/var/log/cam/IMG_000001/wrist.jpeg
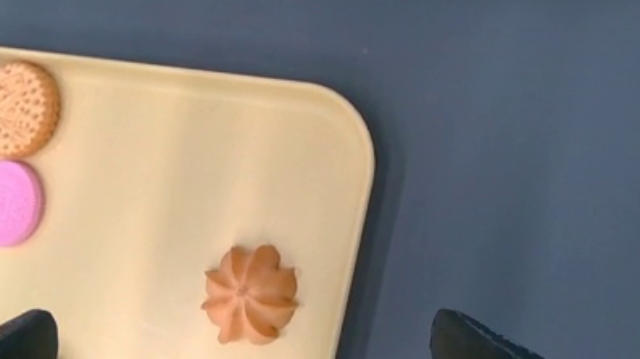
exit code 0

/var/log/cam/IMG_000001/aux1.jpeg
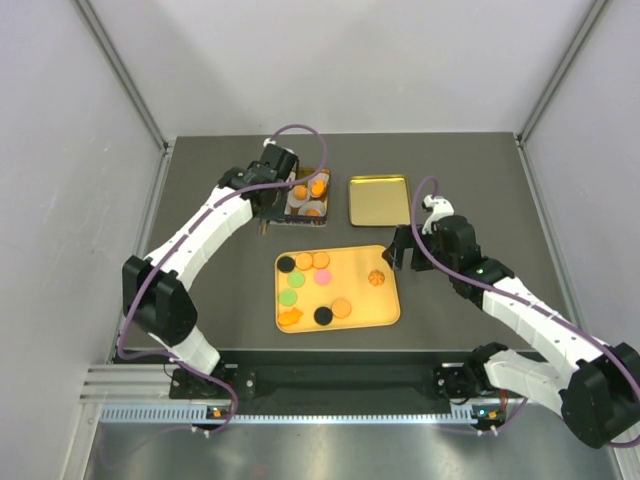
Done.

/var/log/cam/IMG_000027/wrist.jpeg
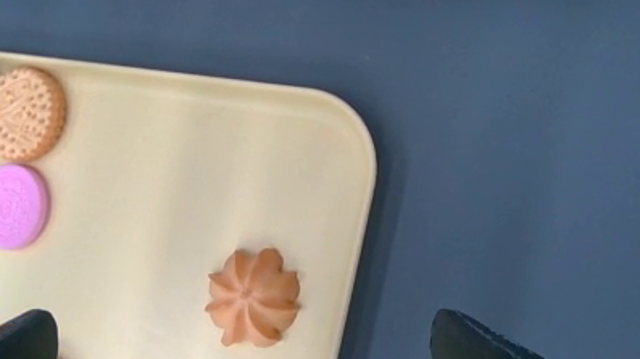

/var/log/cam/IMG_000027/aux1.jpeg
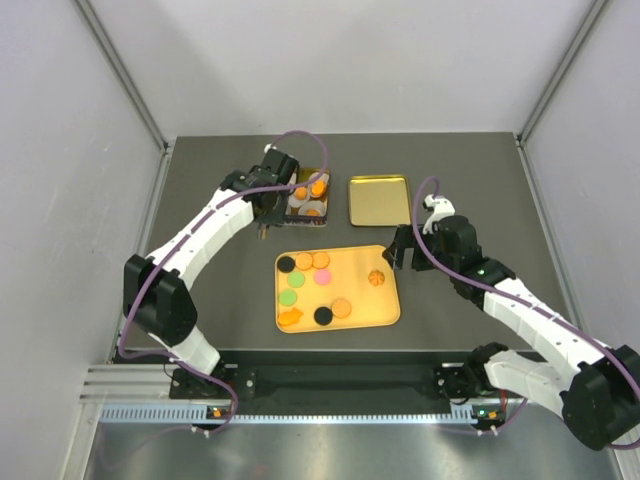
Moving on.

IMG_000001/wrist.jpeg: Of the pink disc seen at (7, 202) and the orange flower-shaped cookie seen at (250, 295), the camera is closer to the orange flower-shaped cookie.
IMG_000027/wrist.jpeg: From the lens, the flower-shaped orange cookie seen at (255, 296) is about 27 cm away.
